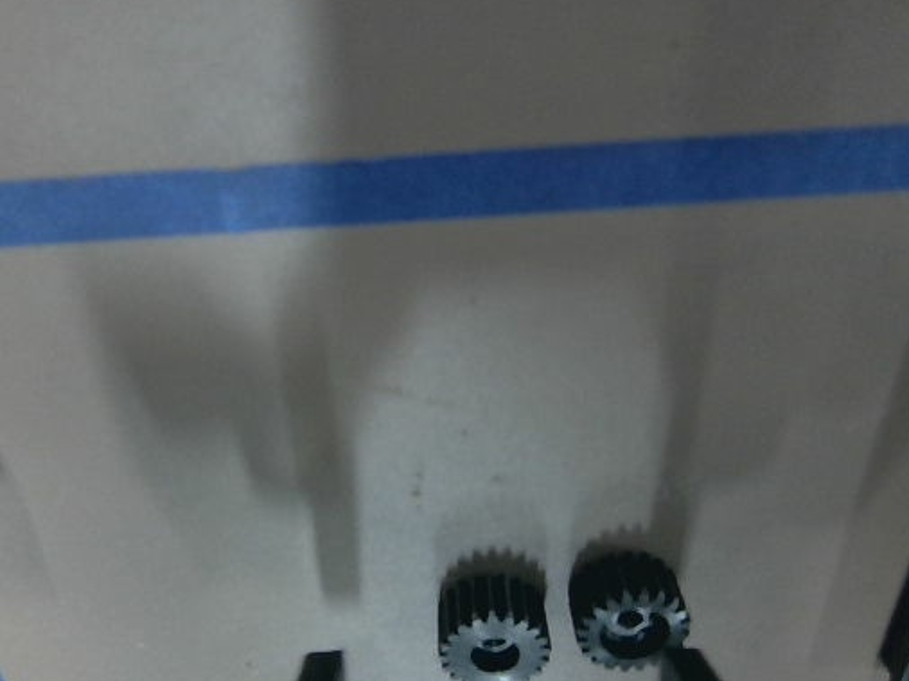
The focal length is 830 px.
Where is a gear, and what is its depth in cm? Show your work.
Pixel: (629, 610)
Edge pixels: (609, 554), (645, 663)
Span in the image = sqrt((645 - 609)^2 + (663 - 554)^2) = 115 px
Actual span ≈ 2.2 cm
Depth = focal length * actual span / span in the image = 830 * 2.2 / 115 = 15.9 cm
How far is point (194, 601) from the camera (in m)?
0.164
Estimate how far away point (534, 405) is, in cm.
14.2
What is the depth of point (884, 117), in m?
0.118
